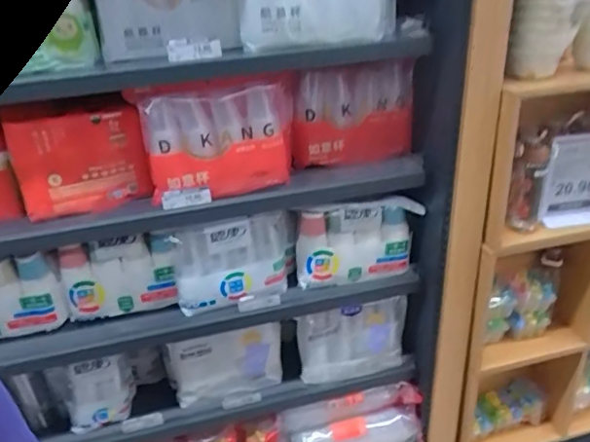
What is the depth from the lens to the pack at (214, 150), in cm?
120.3
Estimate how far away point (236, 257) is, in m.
1.287
